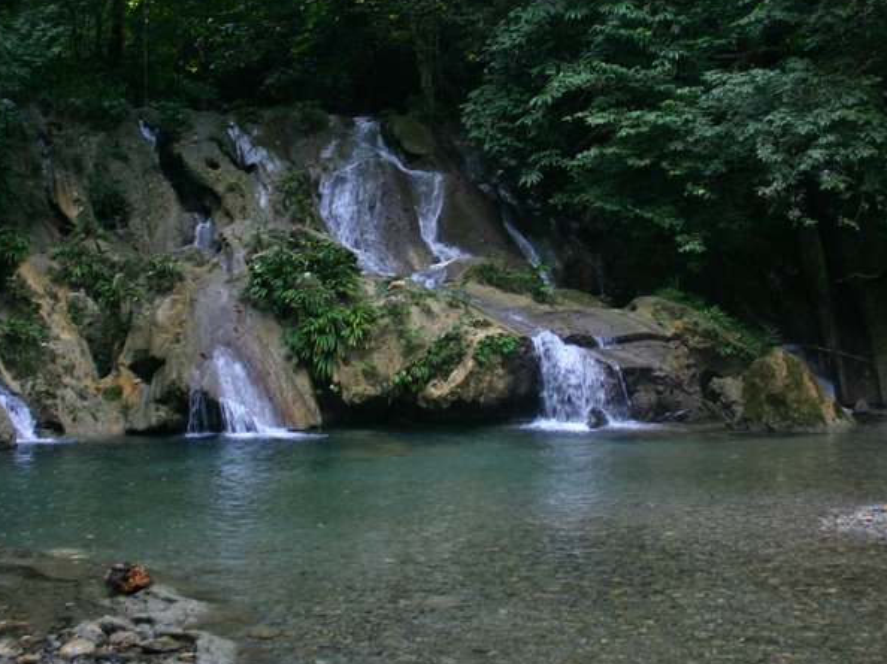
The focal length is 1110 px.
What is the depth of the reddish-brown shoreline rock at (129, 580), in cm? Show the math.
Edges: (106, 578), (153, 578)
Physical span ≈ 31.1 cm
Span in pixels = 153 - 106 = 47 px
Depth = focal length × physical span / span in pixels = 1110 × 31.1 / 47 = 734.5 cm
